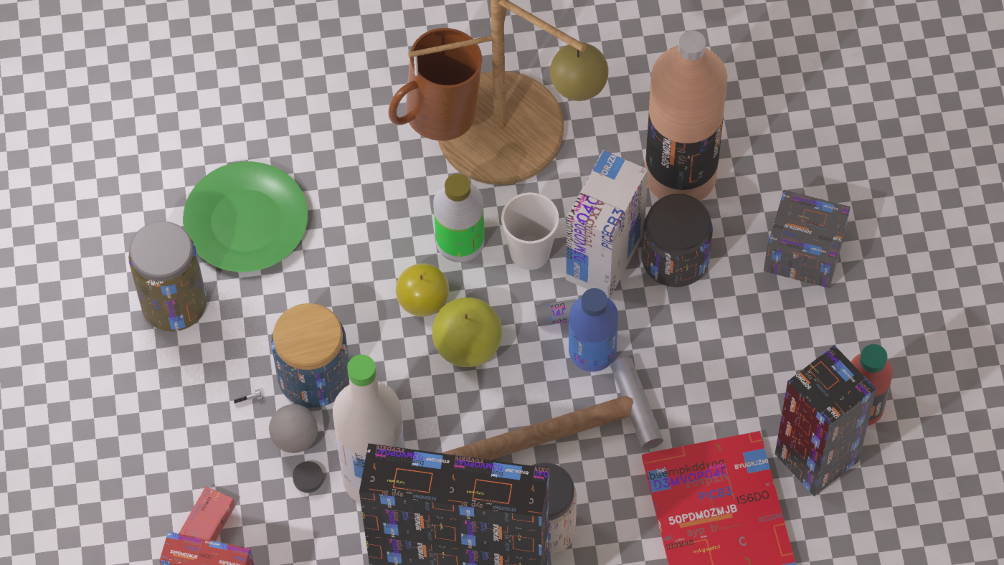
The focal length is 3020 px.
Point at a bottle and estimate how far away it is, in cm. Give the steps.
Location: (364, 420)
Endpoints: (336, 432), (402, 422)
Span in pixels = sqrt((402 - 336)^2 + (432 - 422)^2) = 67 px
Real span: about 7.4 cm
Distance = focal length * real span / span in pixels = 3020 * 7.4 / 67 = 333.6 cm
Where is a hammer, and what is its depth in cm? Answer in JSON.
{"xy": [579, 421], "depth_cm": 351.4}
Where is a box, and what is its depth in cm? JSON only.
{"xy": [824, 420], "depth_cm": 331.6}
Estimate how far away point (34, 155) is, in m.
3.71
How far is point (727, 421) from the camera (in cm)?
353.9
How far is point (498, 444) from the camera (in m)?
3.50
